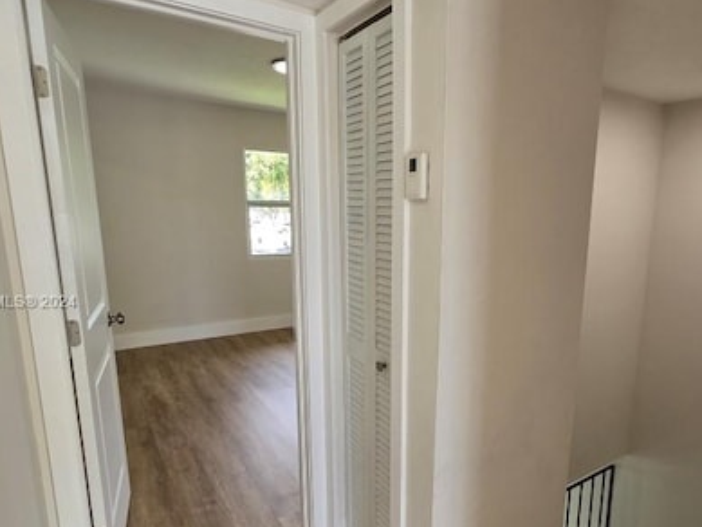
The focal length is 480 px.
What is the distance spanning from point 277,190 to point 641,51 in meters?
4.30

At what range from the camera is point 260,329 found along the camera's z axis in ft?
18.8

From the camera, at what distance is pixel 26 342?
5.01 ft

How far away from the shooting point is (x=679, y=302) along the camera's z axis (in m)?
3.08

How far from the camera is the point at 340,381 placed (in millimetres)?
1945

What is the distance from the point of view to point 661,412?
10.4ft

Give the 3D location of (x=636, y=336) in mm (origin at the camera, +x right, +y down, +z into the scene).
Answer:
(2207, 564, 3334)

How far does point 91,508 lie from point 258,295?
404 cm

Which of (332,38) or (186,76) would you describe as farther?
(186,76)

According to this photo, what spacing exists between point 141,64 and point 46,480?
3.04 meters

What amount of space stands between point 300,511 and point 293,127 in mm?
1774

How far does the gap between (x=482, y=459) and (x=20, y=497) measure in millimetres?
1231

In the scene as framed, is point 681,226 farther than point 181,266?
No

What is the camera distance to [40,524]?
1421mm

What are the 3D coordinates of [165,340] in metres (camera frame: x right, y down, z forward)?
(-1.86, 0.83, 5.21)

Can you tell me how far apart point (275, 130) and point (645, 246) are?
4.06 metres

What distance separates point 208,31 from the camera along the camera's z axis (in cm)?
286

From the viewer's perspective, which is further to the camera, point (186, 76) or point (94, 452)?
point (186, 76)

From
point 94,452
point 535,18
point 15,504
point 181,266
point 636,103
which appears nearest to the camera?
point 15,504

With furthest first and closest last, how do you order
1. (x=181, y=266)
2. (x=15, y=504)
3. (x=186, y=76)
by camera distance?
(x=181, y=266) → (x=186, y=76) → (x=15, y=504)

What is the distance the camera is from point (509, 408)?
4.92 ft

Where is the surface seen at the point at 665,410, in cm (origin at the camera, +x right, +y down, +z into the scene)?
(235, 110, 316)

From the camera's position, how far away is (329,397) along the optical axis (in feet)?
6.45
